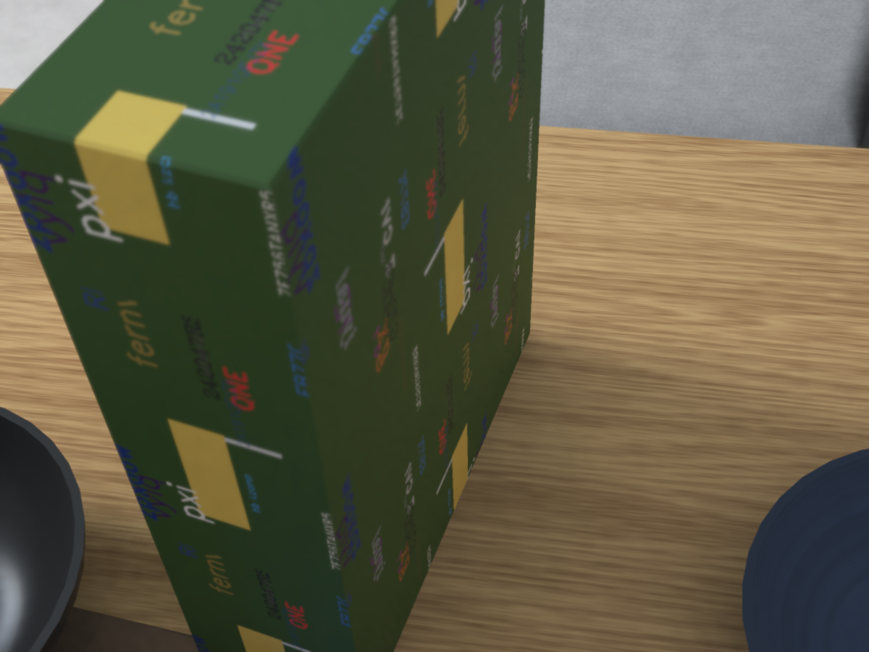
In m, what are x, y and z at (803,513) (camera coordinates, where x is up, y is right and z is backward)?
(-0.062, 0.122, -0.382)

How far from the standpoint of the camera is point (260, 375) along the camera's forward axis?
0.800 ft

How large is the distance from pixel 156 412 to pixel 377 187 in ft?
0.249

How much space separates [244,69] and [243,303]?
0.045m

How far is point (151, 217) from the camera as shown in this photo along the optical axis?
218 mm

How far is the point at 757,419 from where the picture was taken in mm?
437

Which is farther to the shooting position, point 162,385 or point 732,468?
point 732,468

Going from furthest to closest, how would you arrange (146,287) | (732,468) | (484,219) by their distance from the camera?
(732,468)
(484,219)
(146,287)

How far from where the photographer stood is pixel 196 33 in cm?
23.1

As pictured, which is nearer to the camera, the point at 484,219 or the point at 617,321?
the point at 484,219

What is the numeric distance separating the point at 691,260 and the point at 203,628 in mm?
255

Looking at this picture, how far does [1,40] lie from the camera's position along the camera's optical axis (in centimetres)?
207.0

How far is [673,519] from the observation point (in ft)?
1.341

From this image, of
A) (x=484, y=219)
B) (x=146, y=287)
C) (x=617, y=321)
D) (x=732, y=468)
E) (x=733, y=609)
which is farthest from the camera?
(x=617, y=321)

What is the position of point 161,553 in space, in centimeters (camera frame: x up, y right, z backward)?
(-6.5, -7.8, -33.0)

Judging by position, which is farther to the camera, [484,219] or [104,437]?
[104,437]

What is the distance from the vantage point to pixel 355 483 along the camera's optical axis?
0.953 ft

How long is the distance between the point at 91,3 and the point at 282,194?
6.906 ft

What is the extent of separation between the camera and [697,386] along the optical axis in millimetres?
448

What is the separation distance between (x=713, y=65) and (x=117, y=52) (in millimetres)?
1576

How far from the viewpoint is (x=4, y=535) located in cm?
40.3

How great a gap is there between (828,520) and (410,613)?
143mm

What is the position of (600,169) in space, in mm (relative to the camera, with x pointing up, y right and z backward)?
(72, 76, -533)
